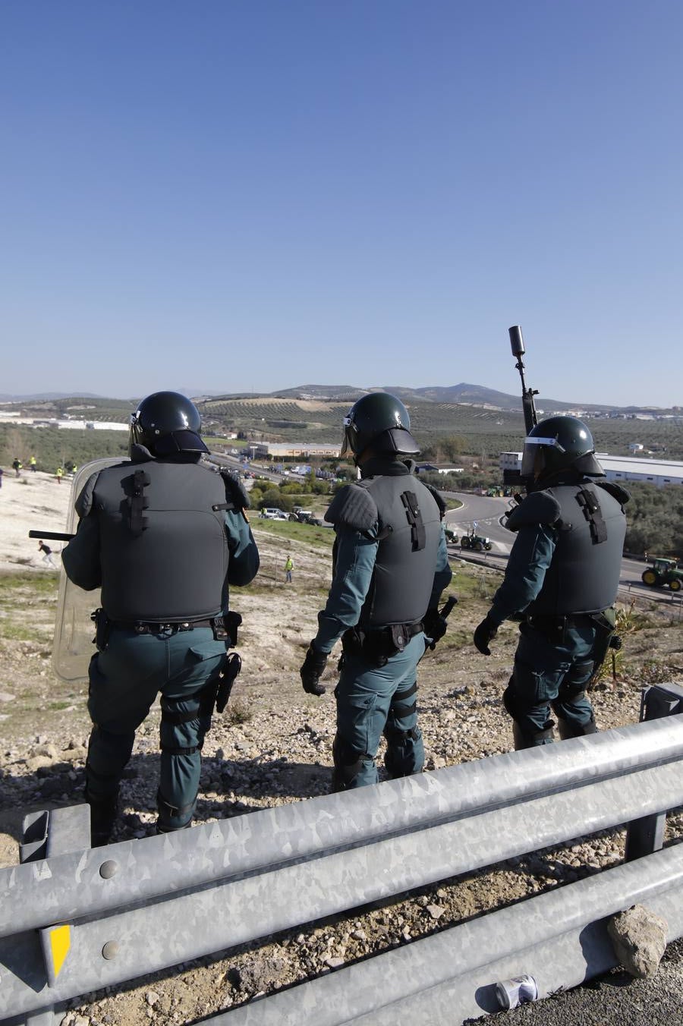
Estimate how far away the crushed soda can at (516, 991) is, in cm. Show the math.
Opposite edges: (496, 1000), (538, 987)
Physical size ~ 12.3 cm
Apparent size = sqrt((538 - 496)**2 + (1000 - 987)**2) = 44 px
Focal length ~ 640 px
Depth = focal length * physical size / apparent size = 640 * 12.3 / 44 = 178.9 cm
